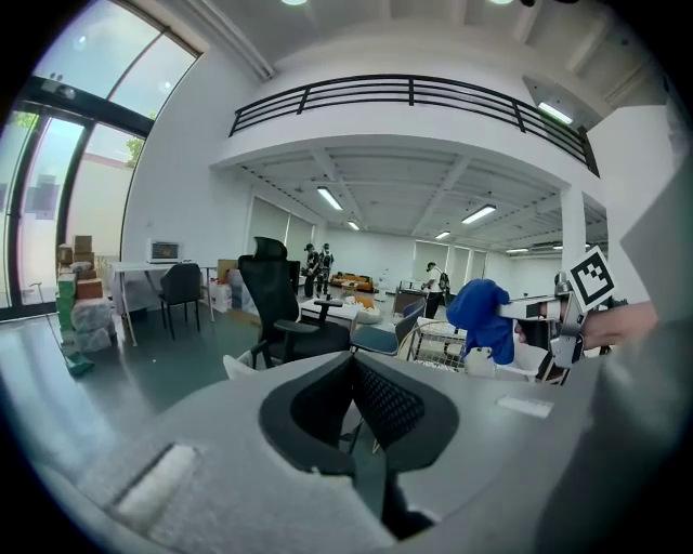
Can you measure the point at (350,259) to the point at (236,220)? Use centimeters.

The point at (350,259) and the point at (236,220) are 364.2 cm apart.

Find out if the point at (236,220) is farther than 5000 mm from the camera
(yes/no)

no

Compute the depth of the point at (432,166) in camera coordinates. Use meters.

The z-distance from the camera to the point at (432,166) is 1.988 m.

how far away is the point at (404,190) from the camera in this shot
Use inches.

The point at (404,190) has a depth from the camera of 118.0 in.

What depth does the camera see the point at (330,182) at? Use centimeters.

Along the camera's viewing axis, the point at (330,182) is 272.8 cm out.

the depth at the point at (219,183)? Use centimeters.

From the viewpoint of this photo, the point at (219,183) is 223.8 cm away.

